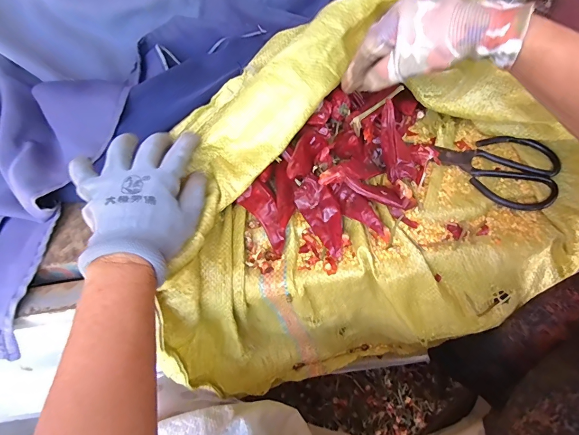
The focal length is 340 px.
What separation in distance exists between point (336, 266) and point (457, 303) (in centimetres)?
14.1

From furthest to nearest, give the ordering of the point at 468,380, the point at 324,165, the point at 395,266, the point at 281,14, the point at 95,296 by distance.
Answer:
the point at 281,14 → the point at 468,380 → the point at 324,165 → the point at 395,266 → the point at 95,296

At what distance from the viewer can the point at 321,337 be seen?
45.3 centimetres

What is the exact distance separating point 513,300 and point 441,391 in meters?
0.468

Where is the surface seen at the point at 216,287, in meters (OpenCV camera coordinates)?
(-0.072, 0.071, 0.356)

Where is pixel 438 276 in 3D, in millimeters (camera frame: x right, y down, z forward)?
(159, 63, 351)

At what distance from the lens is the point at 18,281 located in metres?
0.402

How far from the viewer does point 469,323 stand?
1.189ft

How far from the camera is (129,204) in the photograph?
30.4 centimetres

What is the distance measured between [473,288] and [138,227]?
33.1cm

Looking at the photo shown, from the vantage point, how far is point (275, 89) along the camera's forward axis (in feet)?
1.180

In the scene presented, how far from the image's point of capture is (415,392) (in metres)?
0.683

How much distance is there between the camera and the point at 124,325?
0.244 m

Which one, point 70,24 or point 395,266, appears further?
point 70,24

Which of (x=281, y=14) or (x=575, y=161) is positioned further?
(x=281, y=14)

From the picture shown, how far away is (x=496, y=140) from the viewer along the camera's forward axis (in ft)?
1.289

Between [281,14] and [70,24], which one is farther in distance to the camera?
[281,14]

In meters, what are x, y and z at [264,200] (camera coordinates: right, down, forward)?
(-0.025, -0.019, 0.374)

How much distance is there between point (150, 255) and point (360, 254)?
19.4 cm

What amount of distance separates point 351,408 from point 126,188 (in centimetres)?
56.5

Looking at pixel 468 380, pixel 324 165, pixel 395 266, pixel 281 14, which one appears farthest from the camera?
pixel 281 14

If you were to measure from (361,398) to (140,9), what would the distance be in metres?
0.736

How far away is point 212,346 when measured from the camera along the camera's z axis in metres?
0.429
